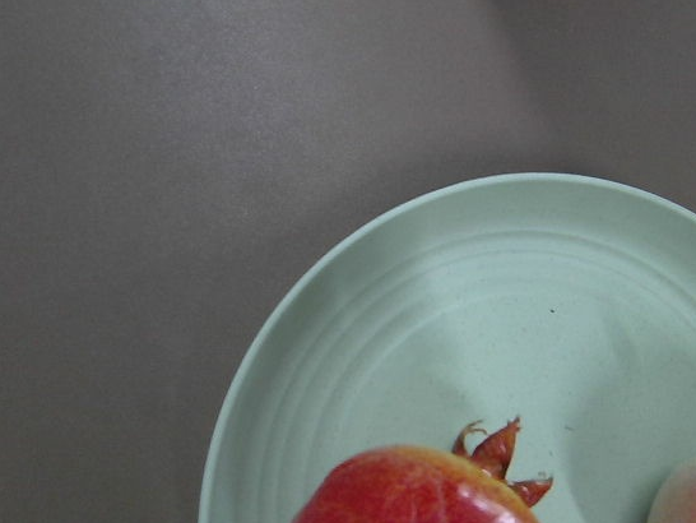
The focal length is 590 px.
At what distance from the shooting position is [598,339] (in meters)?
0.219

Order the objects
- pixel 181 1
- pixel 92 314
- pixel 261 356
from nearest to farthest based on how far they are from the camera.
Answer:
1. pixel 261 356
2. pixel 92 314
3. pixel 181 1

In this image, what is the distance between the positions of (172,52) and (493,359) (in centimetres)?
16.6

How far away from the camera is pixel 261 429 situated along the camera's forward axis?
0.192 m

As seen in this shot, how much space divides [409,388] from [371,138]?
9.6 cm

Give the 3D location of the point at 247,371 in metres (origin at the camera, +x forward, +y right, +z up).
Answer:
(0.185, -0.031, -0.035)

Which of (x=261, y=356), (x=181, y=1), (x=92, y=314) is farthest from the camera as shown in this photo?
(x=181, y=1)

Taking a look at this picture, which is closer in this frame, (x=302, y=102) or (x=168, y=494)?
(x=168, y=494)

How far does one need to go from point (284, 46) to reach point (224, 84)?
0.092 feet

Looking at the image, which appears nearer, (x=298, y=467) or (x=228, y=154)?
(x=298, y=467)

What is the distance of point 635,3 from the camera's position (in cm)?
24.9

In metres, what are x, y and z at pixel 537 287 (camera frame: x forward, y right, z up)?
(0.219, 0.071, -0.010)

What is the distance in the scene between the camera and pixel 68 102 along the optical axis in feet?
0.717

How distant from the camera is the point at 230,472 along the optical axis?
0.184 m

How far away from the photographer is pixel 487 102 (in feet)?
0.770

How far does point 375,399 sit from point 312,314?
0.040m

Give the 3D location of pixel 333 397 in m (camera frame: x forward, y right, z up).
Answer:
(0.203, -0.005, -0.047)

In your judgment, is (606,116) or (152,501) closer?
(152,501)

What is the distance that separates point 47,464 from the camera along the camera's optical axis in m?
0.199

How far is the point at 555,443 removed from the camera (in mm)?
212

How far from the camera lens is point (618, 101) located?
241mm

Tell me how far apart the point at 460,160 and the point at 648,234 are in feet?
0.244

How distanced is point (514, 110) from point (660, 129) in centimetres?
6.3
